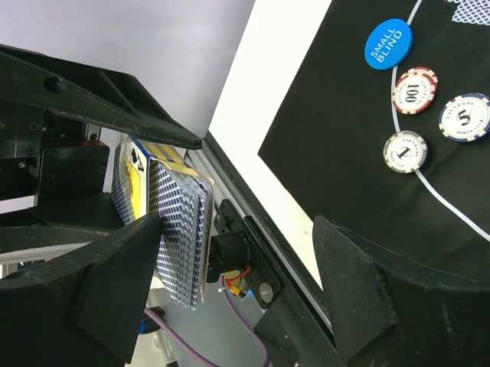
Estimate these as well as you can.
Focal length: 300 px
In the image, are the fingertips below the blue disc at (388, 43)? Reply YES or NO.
YES
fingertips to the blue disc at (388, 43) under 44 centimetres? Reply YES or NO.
YES
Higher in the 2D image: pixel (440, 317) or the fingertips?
the fingertips
